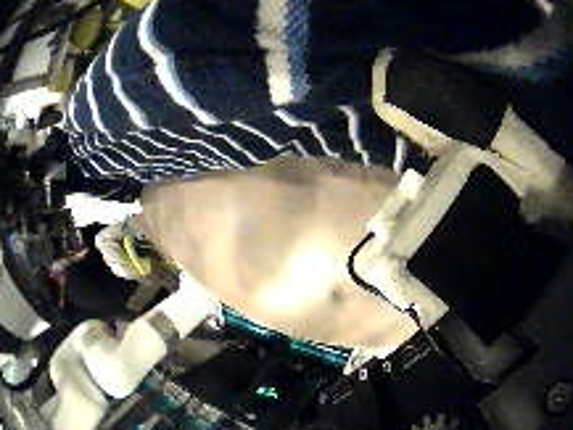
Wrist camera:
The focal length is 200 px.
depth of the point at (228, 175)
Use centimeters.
approx. 26.5 cm
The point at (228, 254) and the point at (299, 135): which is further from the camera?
the point at (228, 254)
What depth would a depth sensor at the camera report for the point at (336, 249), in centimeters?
approx. 22.6 cm
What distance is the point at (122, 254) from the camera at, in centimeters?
approx. 120.6 cm
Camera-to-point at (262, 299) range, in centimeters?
approx. 30.2 cm
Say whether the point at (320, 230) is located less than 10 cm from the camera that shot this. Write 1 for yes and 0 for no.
0
